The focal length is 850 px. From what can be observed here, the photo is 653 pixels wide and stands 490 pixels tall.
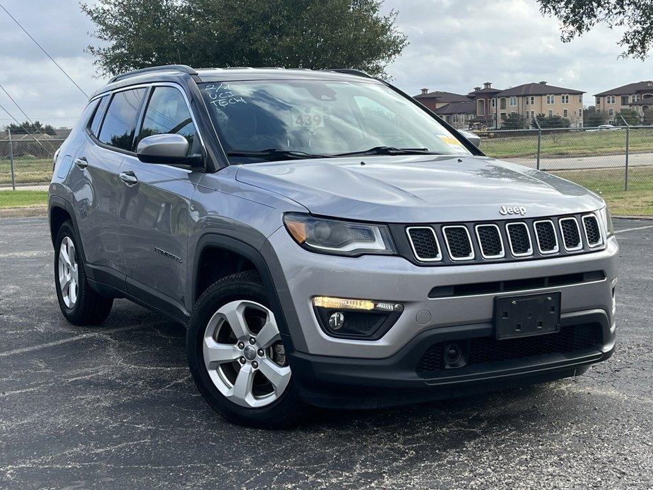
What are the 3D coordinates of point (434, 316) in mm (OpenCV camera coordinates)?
(458, 301, 3583)

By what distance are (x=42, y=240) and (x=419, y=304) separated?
983 cm

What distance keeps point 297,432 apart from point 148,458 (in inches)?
28.7

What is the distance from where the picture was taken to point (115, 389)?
495cm

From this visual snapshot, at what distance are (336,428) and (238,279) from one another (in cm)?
89

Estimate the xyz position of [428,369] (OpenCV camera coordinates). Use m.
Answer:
(0.45, 0.54, 3.71)

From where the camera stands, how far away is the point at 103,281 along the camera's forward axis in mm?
5913

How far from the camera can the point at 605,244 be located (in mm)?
4129

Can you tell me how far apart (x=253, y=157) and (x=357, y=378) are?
1514mm

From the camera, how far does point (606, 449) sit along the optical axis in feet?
12.7

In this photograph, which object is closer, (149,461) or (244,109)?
(149,461)

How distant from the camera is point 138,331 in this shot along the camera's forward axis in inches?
255

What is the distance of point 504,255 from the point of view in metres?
3.71

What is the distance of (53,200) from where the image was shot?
673 centimetres

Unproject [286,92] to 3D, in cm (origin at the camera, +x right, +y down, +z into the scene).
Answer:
(-24, -94, 522)

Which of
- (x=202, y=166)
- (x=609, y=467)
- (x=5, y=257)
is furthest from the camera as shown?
(x=5, y=257)

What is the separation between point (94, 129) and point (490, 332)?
3.86m

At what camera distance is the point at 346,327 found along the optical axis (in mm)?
3681

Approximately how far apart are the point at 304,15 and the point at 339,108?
21.5 meters

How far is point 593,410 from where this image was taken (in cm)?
439

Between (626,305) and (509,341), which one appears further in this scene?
(626,305)

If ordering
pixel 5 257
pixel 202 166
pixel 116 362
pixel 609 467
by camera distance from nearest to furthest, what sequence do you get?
1. pixel 609 467
2. pixel 202 166
3. pixel 116 362
4. pixel 5 257

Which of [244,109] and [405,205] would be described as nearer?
[405,205]
